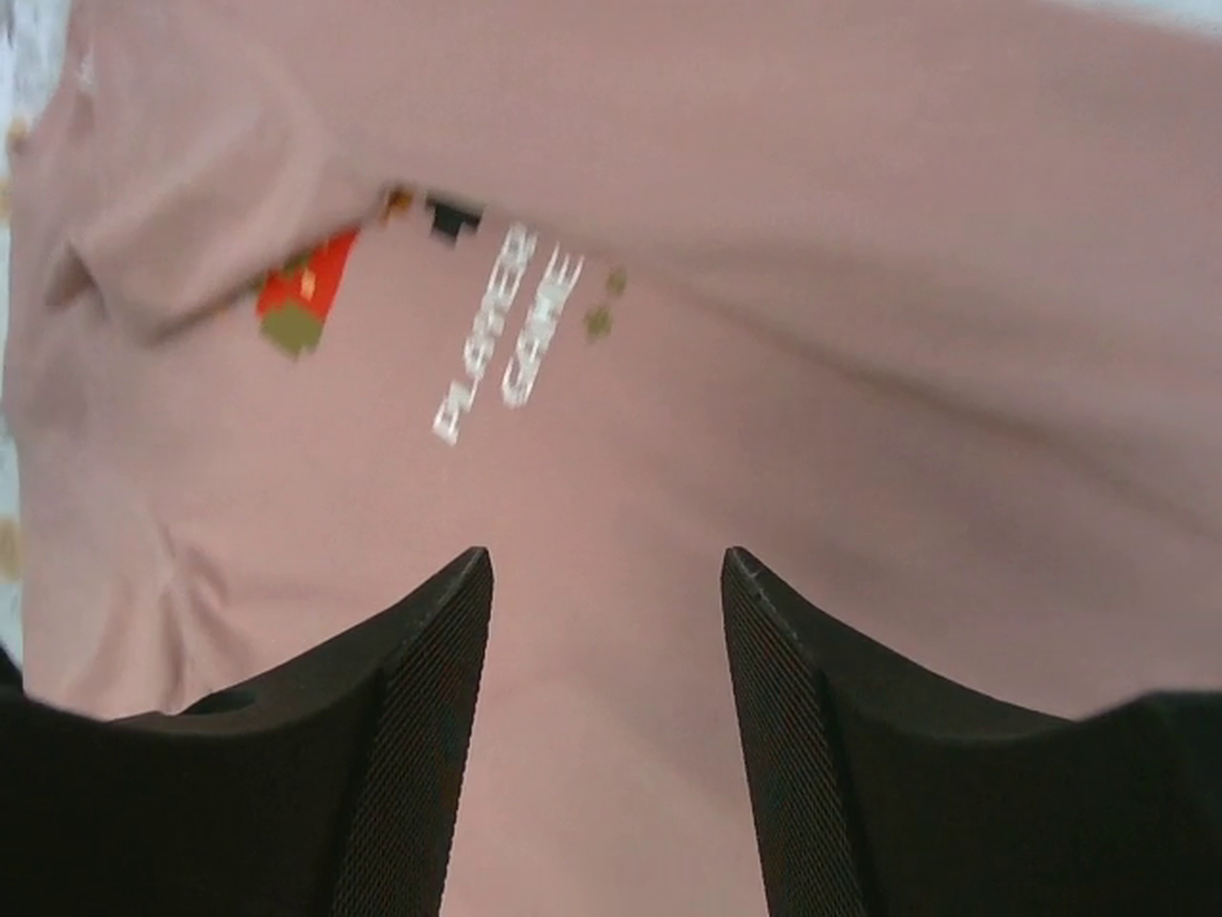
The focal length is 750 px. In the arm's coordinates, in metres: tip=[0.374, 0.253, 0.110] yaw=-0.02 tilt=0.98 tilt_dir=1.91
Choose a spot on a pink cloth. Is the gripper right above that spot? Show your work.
Pink cloth: pixel (898, 247)
Where the gripper would land: (746, 535)
Gap right in the image ≈ 0.044 m
Gap up in the image ≈ 0.082 m
Image right, in the arm's axes = (cos(yaw), sin(yaw)) = (cos(-0.02), sin(-0.02)) = (1.000, -0.020)
Image up, in the arm's axes = (-sin(yaw), cos(yaw)) = (0.020, 1.000)
Move = gap right × image right + gap up × image up = 0.044 × (1.000, -0.020) + 0.082 × (0.020, 1.000) = (0.046, 0.081) m
Target = tip + move = (0.374, 0.253) + (0.046, 0.081) = (0.420, 0.334) m
Distance to move = √(0.046² + 0.081²) = 0.093 m
Lined up (within 0.02 m)? 0.093 ≥ 0.02, so no
